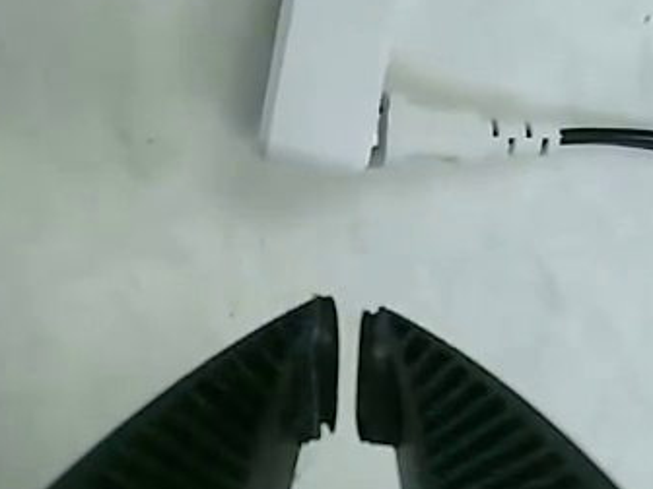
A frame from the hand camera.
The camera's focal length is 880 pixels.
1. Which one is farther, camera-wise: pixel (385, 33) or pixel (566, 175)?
Pixel (566, 175) is deeper.
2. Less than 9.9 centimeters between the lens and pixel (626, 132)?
Nope
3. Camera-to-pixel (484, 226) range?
Close to 19.5 centimeters.
